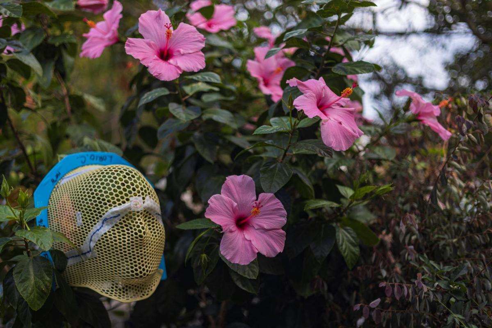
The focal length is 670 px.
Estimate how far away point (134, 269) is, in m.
1.069
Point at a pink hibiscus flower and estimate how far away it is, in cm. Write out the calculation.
Location: (247, 220)
Opposite edges: (226, 179), (268, 256)
Apparent size = √((268 − 226)² + (256 − 179)²) = 88 px
Physical size ≈ 13.8 cm
Depth = focal length × physical size / apparent size = 670 × 13.8 / 88 = 105.1 cm
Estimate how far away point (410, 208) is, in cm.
124.1
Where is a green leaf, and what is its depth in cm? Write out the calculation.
Location: (34, 280)
Opposite edges: (32, 257), (36, 310)
Apparent size = √((36 − 32)² + (310 − 257)²) = 53 px
Physical size ≈ 7.9 cm
Depth = focal length × physical size / apparent size = 670 × 7.9 / 53 = 99.9 cm
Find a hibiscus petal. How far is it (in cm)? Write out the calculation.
Location: (240, 192)
Opposite edges: (231, 175), (250, 211)
Apparent size = √((250 − 231)² + (211 − 175)²) = 41 px
Physical size ≈ 6.4 cm
Depth = focal length × physical size / apparent size = 670 × 6.4 / 41 = 104.6 cm
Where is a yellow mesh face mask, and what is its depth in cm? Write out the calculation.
Location: (108, 229)
Opposite edges: (69, 155), (142, 298)
Apparent size = √((142 − 69)² + (298 − 155)²) = 161 px
Physical size ≈ 25.8 cm
Depth = focal length × physical size / apparent size = 670 × 25.8 / 161 = 107.4 cm
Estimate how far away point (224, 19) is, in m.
1.434
